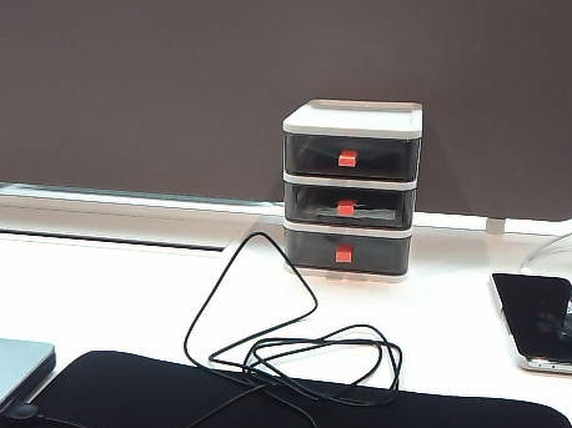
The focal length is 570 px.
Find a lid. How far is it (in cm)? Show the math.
Pixel: (322, 116)
Opposite edges: (289, 116), (421, 121)
Span in pixels = √((421 − 289)² + (121 − 116)²) = 132 px
Real span ≈ 13.0 cm
Depth = focal length × real span / span in pixels = 570 × 13.0 / 132 = 56.1 cm
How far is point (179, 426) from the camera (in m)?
0.363
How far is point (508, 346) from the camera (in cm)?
46.7
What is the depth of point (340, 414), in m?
0.375
